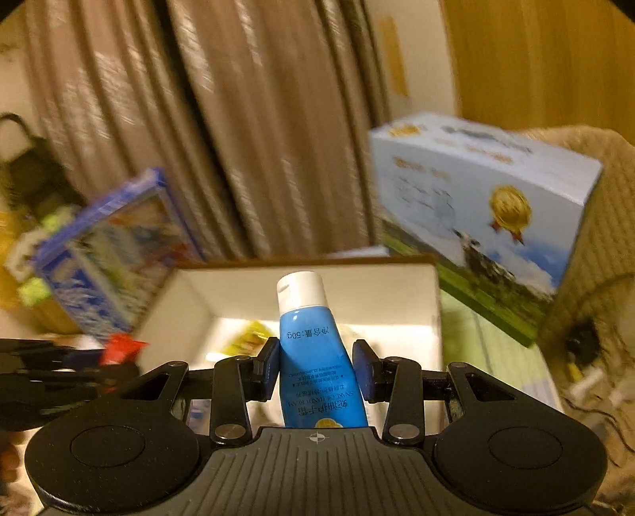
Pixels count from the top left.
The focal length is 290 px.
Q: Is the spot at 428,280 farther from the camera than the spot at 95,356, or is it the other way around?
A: the spot at 428,280
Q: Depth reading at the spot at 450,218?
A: 12.3 in
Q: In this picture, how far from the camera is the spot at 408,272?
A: 11.8 in
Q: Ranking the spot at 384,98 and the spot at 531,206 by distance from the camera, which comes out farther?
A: the spot at 384,98
